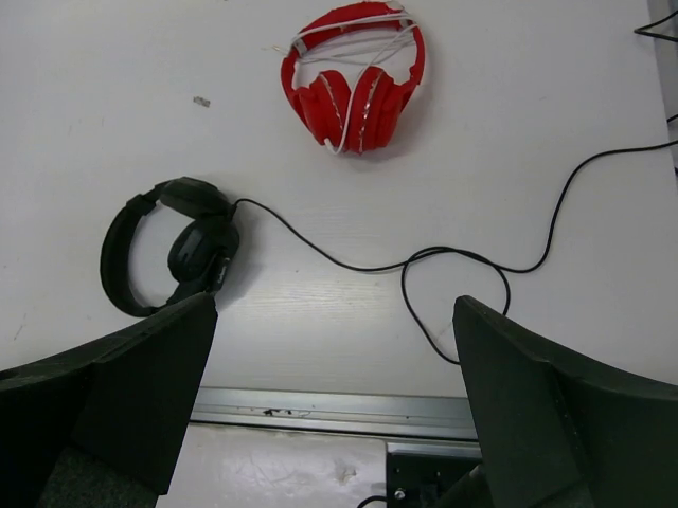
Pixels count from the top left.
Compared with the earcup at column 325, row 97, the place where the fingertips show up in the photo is lower.
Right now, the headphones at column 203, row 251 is 13.8 inches from the gripper tips.
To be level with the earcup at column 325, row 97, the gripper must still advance 12.9 inches.
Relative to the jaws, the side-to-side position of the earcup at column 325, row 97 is 0.8 inches left.
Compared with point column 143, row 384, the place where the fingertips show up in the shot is higher.
